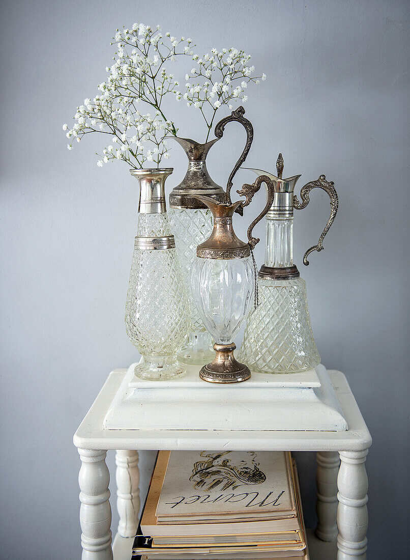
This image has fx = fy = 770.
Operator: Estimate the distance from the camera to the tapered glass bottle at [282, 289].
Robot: ~95.3 centimetres.
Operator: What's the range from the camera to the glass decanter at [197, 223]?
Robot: ~96.6 centimetres.
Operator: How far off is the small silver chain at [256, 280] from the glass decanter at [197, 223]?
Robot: ~11.1 centimetres.
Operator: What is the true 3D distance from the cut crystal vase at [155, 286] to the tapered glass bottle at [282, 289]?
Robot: ~15.9 centimetres.
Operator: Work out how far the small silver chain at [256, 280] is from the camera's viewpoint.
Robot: ~91.9 centimetres.
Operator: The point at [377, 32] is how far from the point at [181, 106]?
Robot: ~28.4 centimetres.
